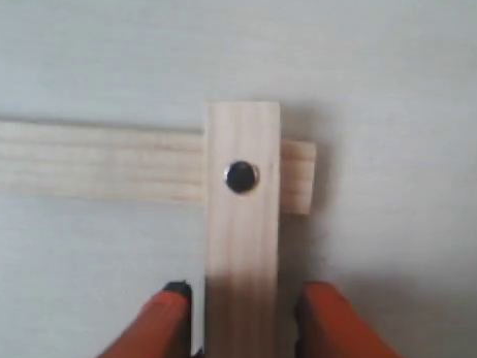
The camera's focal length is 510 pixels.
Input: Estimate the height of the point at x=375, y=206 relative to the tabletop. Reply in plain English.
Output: It's 0 mm up.
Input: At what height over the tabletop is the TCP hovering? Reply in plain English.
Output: I'd estimate 16 mm.
